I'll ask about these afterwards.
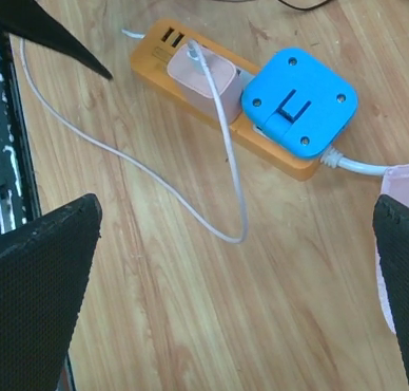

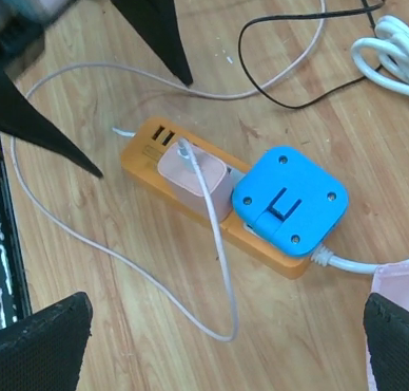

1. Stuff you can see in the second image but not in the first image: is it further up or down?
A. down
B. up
B
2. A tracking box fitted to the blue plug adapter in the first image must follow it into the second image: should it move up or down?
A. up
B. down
B
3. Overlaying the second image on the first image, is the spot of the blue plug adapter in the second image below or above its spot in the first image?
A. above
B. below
B
